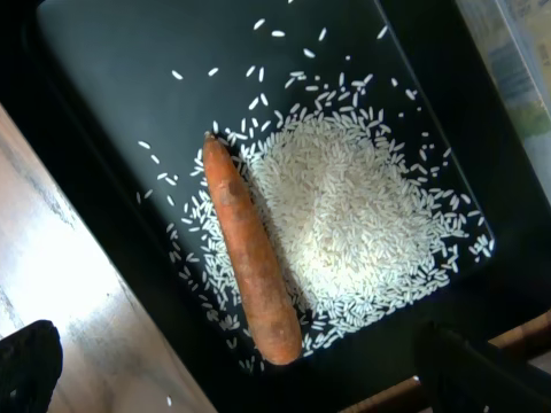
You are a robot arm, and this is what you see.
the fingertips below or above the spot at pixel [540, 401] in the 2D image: above
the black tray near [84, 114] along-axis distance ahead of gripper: 14 cm
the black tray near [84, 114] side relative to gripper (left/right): left
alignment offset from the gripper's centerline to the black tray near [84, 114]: left 8 cm, then up 3 cm
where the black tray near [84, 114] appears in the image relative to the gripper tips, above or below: above
